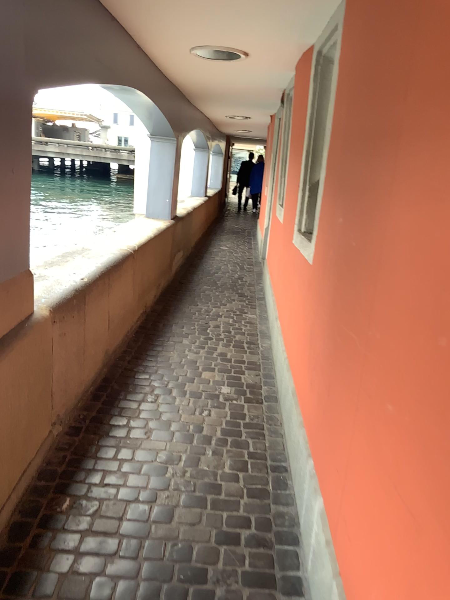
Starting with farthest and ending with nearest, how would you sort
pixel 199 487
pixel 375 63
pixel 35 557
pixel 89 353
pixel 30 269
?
pixel 89 353
pixel 30 269
pixel 199 487
pixel 35 557
pixel 375 63

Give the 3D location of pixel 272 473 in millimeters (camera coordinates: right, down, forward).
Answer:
(218, 820, 2275)

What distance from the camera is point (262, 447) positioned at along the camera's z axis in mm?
2473

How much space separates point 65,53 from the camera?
2123 millimetres

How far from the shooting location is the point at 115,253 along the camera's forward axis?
11.4ft

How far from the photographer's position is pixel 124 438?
244 cm

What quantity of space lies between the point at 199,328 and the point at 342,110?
257 centimetres

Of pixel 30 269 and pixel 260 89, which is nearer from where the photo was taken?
pixel 30 269

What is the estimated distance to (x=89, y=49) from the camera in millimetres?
2398

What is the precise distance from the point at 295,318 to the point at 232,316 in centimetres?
192

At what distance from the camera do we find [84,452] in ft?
7.55

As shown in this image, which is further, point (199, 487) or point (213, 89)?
point (213, 89)

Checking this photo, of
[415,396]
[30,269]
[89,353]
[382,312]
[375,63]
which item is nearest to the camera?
[415,396]

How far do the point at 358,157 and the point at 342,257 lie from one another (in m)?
0.32

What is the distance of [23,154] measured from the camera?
1.79 meters

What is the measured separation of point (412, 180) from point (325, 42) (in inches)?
75.2

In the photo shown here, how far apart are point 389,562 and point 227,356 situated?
2.58m

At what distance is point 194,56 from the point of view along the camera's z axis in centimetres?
346

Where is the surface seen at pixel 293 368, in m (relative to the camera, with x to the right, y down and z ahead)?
(0.33, 0.35, 2.37)

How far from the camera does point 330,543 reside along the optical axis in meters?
1.51

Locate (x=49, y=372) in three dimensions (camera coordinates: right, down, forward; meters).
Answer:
(-0.77, 0.35, 2.20)

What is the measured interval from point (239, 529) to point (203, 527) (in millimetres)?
135

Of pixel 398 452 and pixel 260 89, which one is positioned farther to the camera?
pixel 260 89
